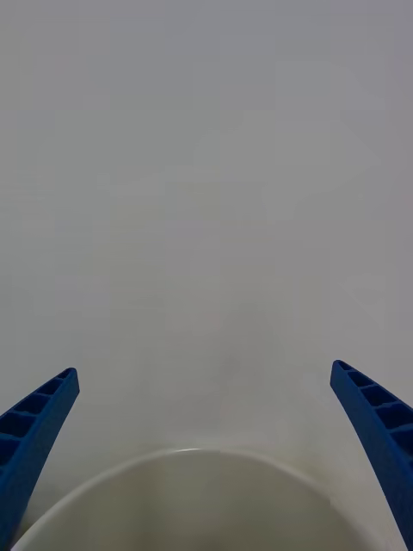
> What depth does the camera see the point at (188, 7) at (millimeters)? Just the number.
232
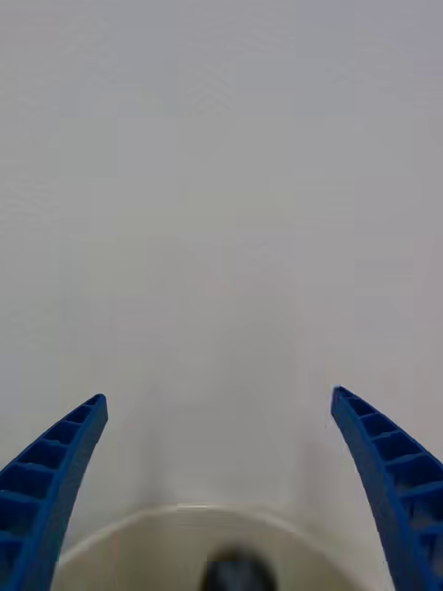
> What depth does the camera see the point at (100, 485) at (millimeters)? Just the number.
220
